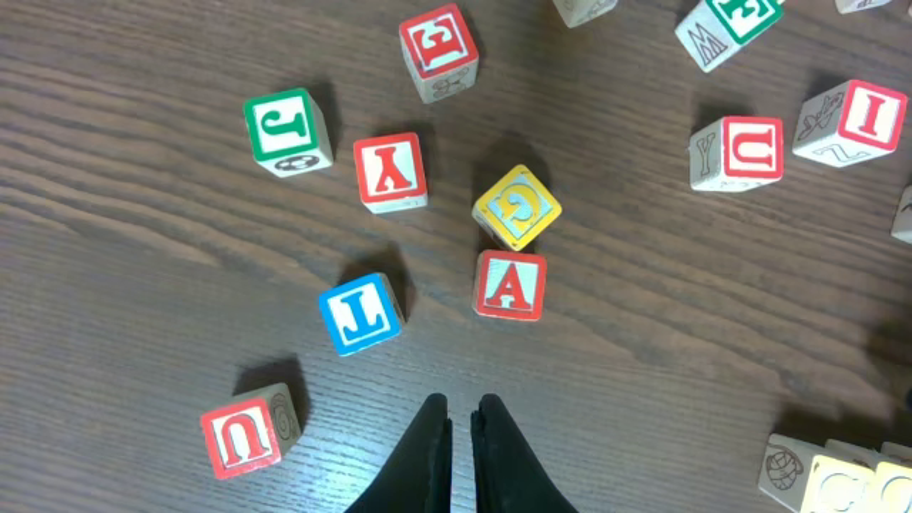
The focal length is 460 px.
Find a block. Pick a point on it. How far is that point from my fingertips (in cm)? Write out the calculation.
Where the fingertips would meet: pixel (454, 421), depth ~ 9.5 cm
Block: pixel (287, 123), depth ~ 21.3 cm
Forward = object depth - fingertip depth = 21.3 - 9.5 = 11.8 cm
Right of the fingertips ~ -7.8 cm
Down from the fingertips ~ -9.5 cm
Distance = sqrt(forward**2 + right**2 + down**2) = sqrt(11.8**2 + (-7.8)**2 + (-9.5)**2) = 17.0 cm
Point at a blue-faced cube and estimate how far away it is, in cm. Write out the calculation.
Location: (359, 307)
Edge pixels: (326, 327), (395, 300)
Span in the image = sqrt((395 - 326)**2 + (327 - 300)**2) = 74 px
Physical span ~ 3.3 cm
Depth = focal length * physical span / span in the image = 460 * 3.3 / 74 = 20.5 cm
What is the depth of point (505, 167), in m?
0.25
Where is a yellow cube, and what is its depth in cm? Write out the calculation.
Location: (515, 211)
Edge pixels: (490, 233), (541, 186)
Span in the image = sqrt((541 - 490)**2 + (233 - 186)**2) = 69 px
Physical span ~ 3.2 cm
Depth = focal length * physical span / span in the image = 460 * 3.2 / 69 = 21.3 cm
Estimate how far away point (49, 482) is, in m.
0.23
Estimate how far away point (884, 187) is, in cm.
25.2
